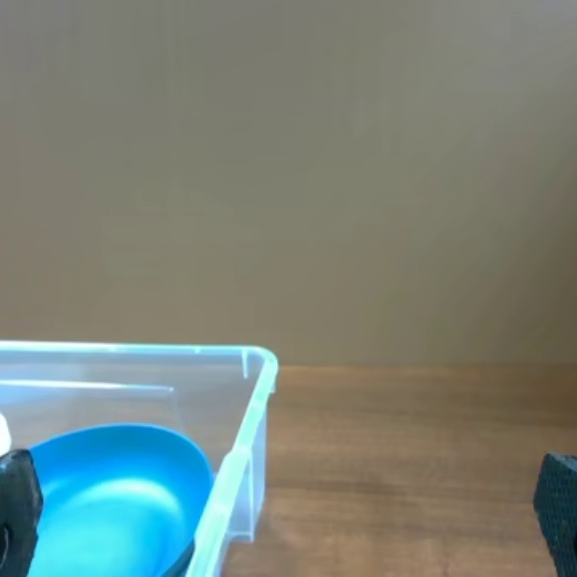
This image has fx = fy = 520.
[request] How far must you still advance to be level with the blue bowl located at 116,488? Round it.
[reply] Moving straight along its axis, the tool tip reaches the level of the blue bowl located at 116,488 after 25 cm.
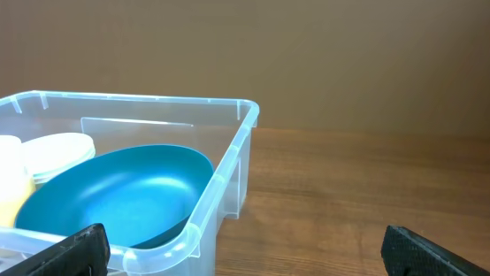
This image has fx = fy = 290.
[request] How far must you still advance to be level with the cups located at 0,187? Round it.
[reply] Moving straight along its axis, the tool tip reaches the level of the cups located at 0,187 after 17 cm.
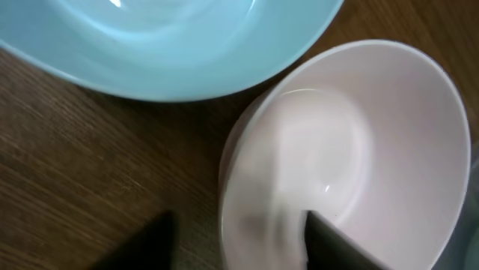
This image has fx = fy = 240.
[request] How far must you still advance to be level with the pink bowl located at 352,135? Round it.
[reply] Moving straight along its axis, the tool tip reaches the level of the pink bowl located at 352,135 after 5 cm.
